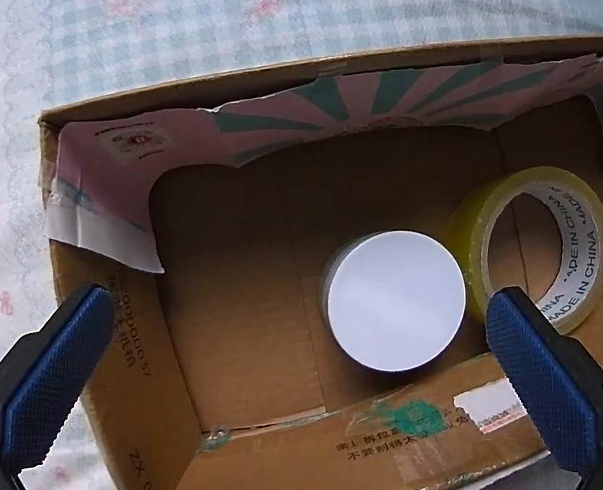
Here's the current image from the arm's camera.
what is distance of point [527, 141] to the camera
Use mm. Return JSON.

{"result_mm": 246}

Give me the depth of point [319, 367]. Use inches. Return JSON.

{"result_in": 9.6}

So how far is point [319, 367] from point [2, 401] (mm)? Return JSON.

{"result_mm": 190}

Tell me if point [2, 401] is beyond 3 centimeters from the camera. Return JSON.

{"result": true}

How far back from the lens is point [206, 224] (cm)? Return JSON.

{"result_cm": 23.5}

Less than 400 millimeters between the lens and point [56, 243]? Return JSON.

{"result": true}

